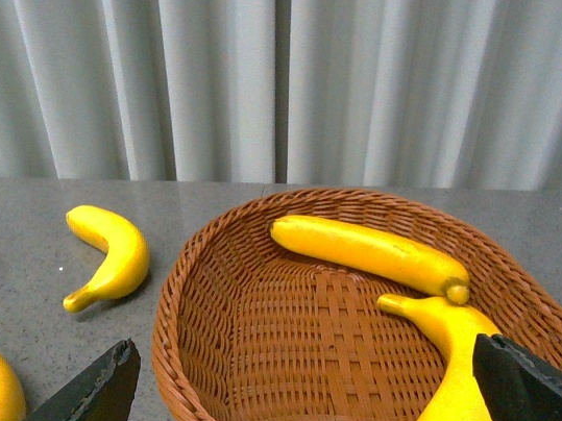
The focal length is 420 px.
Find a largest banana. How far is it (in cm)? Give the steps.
Pixel: (388, 254)
Endpoints: (275, 220), (468, 282)
Size in the image = √((468 − 275)² + (282 − 220)²) = 203 px
Actual size ≈ 17.9 cm
Depth = focal length × actual size / size in the image = 420 × 17.9 / 203 = 37.0 cm
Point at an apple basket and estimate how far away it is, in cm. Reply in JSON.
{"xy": [295, 385], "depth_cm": 28.0}
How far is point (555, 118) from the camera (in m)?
0.566
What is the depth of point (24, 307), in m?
0.369
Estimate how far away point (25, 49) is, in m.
0.585
